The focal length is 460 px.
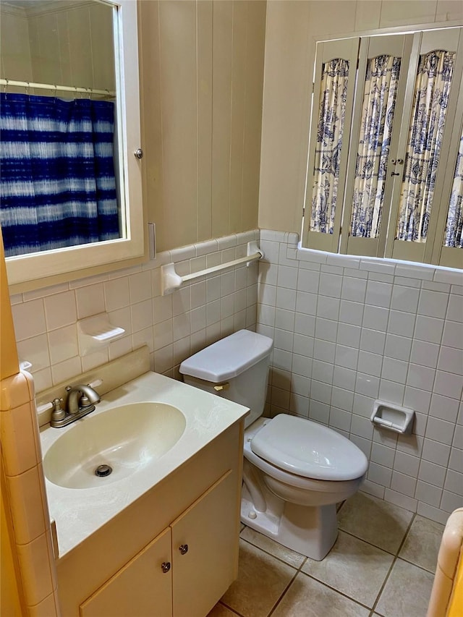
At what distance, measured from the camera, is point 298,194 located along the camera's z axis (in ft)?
6.77

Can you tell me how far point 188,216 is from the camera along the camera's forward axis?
1756mm

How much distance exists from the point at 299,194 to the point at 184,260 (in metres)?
0.65

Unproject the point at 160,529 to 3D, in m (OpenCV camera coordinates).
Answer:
(-0.19, 0.58, 1.22)

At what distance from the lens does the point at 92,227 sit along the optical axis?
4.65 feet

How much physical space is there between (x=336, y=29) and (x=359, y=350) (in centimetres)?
132

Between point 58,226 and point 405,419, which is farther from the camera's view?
point 405,419

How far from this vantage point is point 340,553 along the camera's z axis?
190 centimetres

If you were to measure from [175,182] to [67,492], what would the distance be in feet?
3.52

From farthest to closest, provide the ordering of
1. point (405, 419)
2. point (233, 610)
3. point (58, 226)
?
point (405, 419) > point (233, 610) > point (58, 226)

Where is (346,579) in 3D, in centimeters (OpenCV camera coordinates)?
(45, 105, 179)

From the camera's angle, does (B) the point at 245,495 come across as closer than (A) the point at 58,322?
No

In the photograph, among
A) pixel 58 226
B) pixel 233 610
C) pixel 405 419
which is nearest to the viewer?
pixel 58 226

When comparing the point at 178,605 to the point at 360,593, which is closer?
the point at 178,605

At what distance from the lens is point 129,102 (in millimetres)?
1391

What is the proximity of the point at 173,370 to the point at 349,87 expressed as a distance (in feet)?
4.36

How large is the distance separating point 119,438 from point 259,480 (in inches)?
30.8

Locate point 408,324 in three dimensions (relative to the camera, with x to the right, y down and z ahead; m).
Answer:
(0.74, 0.07, 1.93)

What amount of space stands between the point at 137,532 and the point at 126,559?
67 mm

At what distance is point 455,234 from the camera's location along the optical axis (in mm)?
1774

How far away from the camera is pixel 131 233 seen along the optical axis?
1.49m

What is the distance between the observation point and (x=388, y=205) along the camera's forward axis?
187cm

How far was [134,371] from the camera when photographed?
1.63 m
